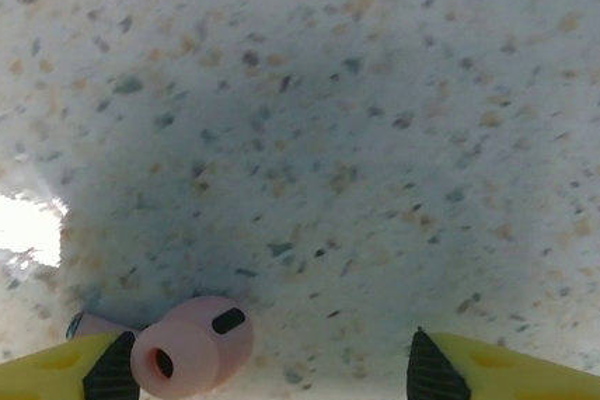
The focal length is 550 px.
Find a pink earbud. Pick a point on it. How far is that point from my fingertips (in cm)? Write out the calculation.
Where the fingertips would meet: pixel (272, 361), depth: about 9.3 cm
Pink earbud: pixel (198, 347), depth: about 8.6 cm
Ahead = object depth - fingertip depth = 8.6 - 9.3 = -0.7 cm
Right of the fingertips: about -1.2 cm
Down from the fingertips: about -0.5 cm
Total distance = sqrt(ahead^2 + right^2 + down^2) = sqrt((-0.7)^2 + (-1.2)^2 + (-0.5)^2) = 1.5 cm
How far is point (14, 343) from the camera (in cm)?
10.0
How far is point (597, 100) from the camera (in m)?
0.090
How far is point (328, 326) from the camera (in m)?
0.099
